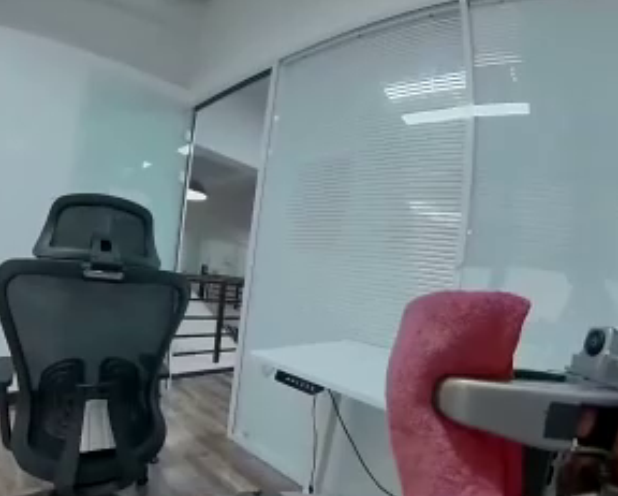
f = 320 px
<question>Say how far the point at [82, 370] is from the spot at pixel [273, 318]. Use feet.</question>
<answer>3.6</answer>
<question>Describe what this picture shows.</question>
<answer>An office with glass partitions, where a dark mesh-backed chair stands on a wood-look floor and a fuzzy red item is next to a grey mechanical arm near a white desk.</answer>
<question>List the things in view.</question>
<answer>There is a black mesh office chair, a white desk with a control panel and cables, a fuzzy red item, grey mechanical parts, glass partitions, a doorway and a dark railing.</answer>
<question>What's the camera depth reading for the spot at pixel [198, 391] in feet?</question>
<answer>8.3</answer>
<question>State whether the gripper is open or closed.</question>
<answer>Can't tell; its jaws aren't clearly visible.</answer>
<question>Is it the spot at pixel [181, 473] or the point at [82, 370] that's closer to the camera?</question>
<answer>point at [82, 370]</answer>
